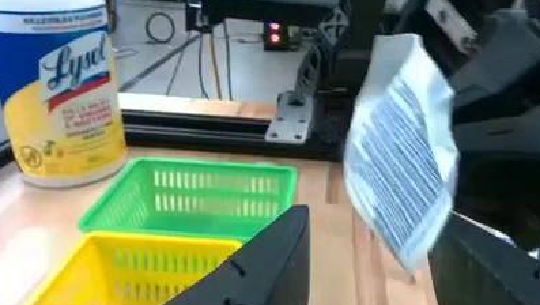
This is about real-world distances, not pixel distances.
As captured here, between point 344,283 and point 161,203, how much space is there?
0.630 ft

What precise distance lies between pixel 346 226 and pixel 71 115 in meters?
0.29

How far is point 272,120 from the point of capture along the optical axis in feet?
1.98

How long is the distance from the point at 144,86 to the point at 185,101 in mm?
2744

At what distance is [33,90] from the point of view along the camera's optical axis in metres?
0.44

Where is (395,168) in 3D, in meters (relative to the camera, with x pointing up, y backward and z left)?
(-0.003, -0.096, -0.028)

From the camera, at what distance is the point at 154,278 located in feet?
1.09

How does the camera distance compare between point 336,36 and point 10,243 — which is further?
point 336,36

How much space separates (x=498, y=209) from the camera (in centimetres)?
14.6

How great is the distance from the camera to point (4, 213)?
0.45 meters

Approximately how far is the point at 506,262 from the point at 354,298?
290 millimetres

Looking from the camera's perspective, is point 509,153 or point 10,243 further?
point 10,243

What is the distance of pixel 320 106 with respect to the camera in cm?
53.1

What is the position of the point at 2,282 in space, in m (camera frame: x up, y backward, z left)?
(-0.100, -0.370, 0.204)

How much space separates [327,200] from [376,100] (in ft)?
1.23

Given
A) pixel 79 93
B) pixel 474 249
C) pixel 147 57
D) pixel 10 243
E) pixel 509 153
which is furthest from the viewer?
pixel 147 57

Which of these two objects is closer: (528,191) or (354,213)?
(528,191)

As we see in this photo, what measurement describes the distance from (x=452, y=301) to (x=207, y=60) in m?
1.13

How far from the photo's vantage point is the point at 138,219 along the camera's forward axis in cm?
41.8

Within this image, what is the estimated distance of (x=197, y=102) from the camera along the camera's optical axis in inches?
27.57

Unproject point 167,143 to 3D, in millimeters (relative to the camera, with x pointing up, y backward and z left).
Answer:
(11, -576, 125)

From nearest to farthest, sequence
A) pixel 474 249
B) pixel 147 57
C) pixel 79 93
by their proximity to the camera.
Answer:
1. pixel 474 249
2. pixel 79 93
3. pixel 147 57

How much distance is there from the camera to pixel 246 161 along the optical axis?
0.55 m
